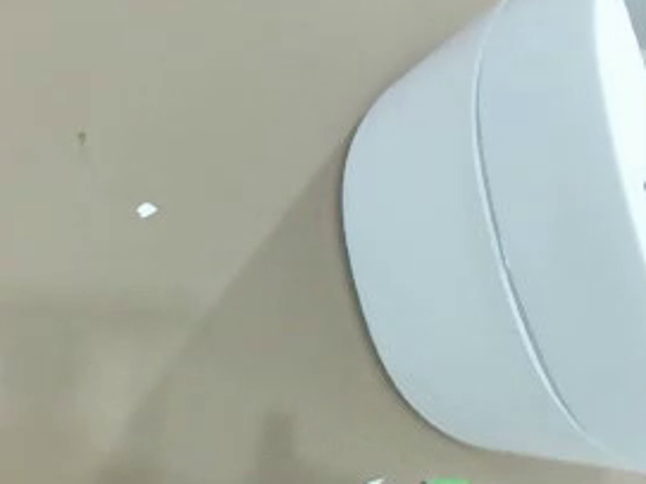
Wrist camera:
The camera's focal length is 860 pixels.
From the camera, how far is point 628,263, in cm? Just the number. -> 15.2
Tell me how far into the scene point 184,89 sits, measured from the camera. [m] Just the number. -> 0.261
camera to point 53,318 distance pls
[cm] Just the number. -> 23.9
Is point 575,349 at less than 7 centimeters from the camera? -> No
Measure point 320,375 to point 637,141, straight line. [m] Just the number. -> 0.137
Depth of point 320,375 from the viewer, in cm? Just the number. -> 26.2
